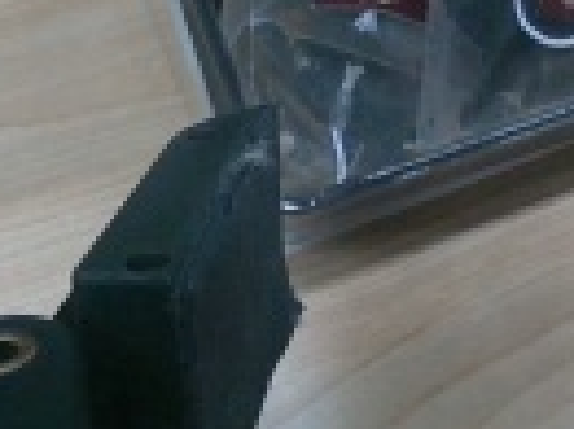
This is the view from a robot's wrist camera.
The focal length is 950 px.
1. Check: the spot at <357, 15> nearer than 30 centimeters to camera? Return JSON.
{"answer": true}
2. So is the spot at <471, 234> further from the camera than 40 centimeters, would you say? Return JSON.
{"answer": false}
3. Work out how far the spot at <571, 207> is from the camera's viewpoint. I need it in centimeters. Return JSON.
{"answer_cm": 21.3}
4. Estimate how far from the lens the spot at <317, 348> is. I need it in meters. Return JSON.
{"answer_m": 0.204}
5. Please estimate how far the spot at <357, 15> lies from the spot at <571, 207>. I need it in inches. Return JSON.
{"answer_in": 3.5}
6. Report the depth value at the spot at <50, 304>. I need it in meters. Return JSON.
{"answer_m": 0.218}
